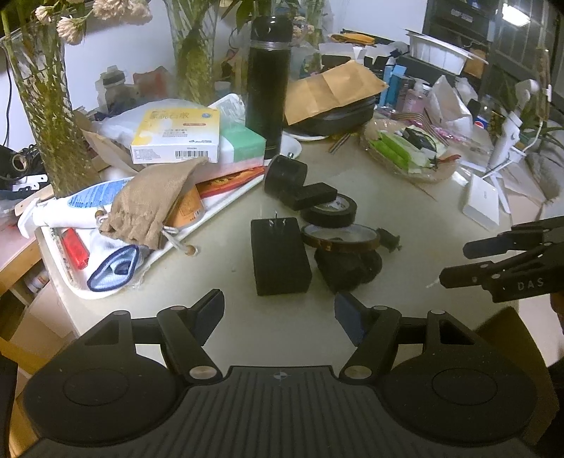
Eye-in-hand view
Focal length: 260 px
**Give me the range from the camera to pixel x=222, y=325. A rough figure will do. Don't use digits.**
twenty-four centimetres

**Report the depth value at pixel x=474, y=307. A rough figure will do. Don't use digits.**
twenty-six centimetres

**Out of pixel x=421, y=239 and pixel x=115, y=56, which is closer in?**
pixel x=421, y=239

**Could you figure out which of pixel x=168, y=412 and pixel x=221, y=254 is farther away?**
pixel x=221, y=254

